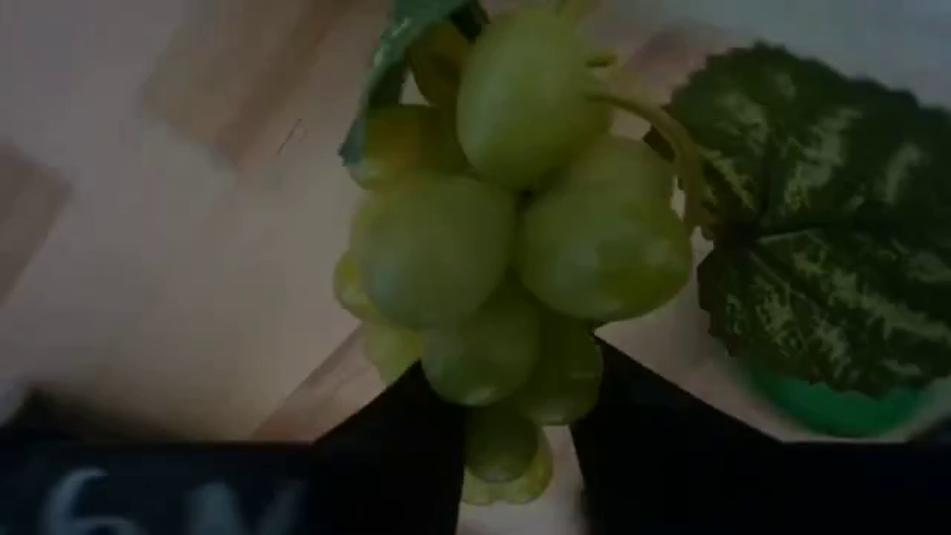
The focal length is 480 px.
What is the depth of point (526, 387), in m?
0.082
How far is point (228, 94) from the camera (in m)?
0.125
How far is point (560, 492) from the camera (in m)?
0.265
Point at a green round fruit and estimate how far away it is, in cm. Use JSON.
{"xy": [434, 225], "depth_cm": 7.1}
